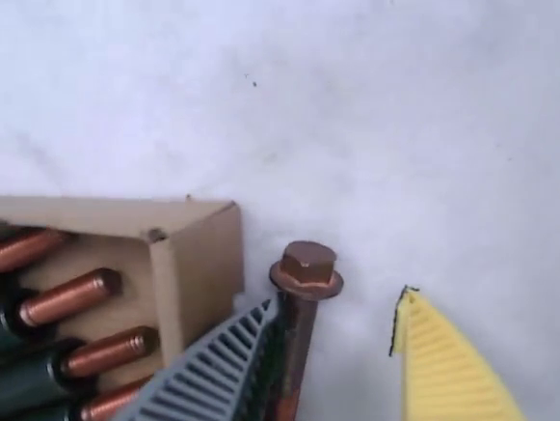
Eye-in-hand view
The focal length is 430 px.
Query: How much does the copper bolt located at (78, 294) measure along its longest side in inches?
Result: 1.3
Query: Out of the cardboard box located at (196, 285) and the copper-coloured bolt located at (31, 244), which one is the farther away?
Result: copper-coloured bolt
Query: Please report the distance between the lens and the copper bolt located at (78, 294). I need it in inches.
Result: 5.2
